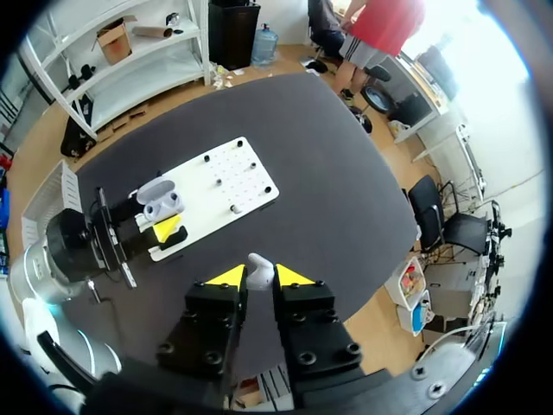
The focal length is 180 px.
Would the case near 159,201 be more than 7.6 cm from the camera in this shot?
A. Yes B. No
A. Yes
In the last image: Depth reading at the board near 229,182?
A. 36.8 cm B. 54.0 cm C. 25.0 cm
A. 36.8 cm
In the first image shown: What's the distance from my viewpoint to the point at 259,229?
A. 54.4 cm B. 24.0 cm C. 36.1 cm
C. 36.1 cm
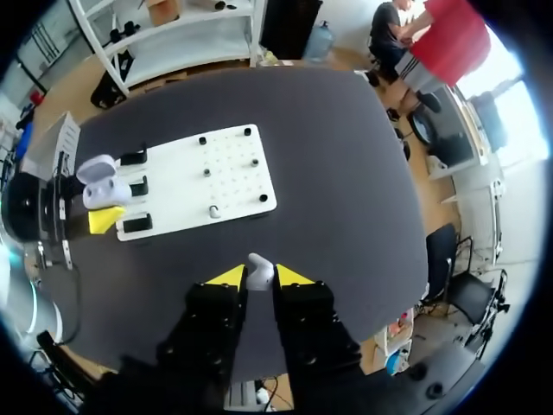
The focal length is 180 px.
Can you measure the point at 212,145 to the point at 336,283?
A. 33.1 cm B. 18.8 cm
A. 33.1 cm
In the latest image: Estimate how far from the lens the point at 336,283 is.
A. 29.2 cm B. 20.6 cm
A. 29.2 cm
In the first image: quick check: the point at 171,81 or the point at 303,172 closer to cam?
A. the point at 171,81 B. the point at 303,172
B. the point at 303,172
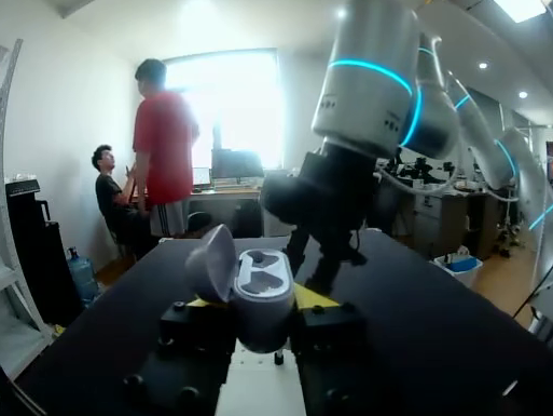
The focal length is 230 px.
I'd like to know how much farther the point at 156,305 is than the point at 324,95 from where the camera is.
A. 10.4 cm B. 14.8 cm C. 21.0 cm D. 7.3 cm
A. 10.4 cm
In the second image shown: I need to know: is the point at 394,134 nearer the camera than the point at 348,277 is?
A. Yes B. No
B. No
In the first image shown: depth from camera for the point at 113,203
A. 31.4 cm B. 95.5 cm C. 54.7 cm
A. 31.4 cm
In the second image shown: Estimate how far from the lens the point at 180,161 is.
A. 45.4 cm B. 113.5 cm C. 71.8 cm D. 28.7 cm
D. 28.7 cm
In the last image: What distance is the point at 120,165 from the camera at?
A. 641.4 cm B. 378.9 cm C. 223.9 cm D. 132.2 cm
C. 223.9 cm
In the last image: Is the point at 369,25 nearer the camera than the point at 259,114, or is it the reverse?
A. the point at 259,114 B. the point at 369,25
B. the point at 369,25
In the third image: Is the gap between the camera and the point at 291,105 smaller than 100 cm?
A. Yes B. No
B. No
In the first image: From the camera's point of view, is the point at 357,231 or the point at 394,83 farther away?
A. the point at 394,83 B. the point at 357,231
A. the point at 394,83
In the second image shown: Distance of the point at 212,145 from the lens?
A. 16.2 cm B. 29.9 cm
B. 29.9 cm
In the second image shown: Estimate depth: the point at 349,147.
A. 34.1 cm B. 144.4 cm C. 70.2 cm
A. 34.1 cm
